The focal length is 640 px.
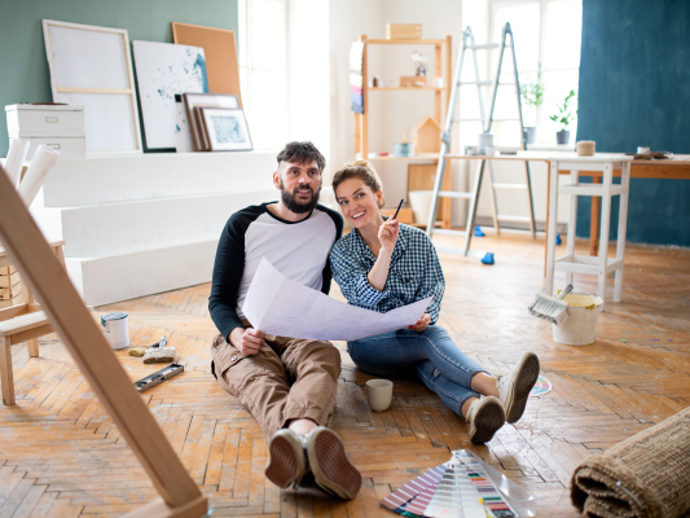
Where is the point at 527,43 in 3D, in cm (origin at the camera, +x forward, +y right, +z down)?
(659, 189, -223)

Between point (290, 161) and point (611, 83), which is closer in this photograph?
point (290, 161)

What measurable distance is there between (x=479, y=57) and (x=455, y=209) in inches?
64.1

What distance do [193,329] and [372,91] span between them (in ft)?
14.6

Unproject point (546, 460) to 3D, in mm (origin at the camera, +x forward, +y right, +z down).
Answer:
(1899, 603, 601)

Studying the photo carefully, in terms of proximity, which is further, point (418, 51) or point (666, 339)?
point (418, 51)

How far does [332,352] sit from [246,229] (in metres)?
0.59

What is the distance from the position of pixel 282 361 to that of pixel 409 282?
55cm

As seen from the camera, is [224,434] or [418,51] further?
[418,51]

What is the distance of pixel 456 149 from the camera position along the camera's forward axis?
673cm

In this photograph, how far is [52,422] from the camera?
2.18m

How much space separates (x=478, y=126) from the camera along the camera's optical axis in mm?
6988

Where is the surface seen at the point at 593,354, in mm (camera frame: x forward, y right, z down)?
(2879, 1124, 430)

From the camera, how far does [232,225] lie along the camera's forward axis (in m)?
2.39

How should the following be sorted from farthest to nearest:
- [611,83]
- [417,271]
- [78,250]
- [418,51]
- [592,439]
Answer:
[418,51] → [611,83] → [78,250] → [417,271] → [592,439]

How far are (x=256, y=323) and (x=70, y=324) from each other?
2.88 feet

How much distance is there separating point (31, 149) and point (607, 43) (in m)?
4.79

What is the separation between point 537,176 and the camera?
6.28 m

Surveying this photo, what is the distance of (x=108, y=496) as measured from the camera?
1.70 m

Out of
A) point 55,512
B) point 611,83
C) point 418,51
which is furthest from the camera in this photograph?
point 418,51

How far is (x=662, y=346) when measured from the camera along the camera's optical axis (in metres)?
2.98

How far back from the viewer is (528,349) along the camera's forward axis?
9.74 feet

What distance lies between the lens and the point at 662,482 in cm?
149
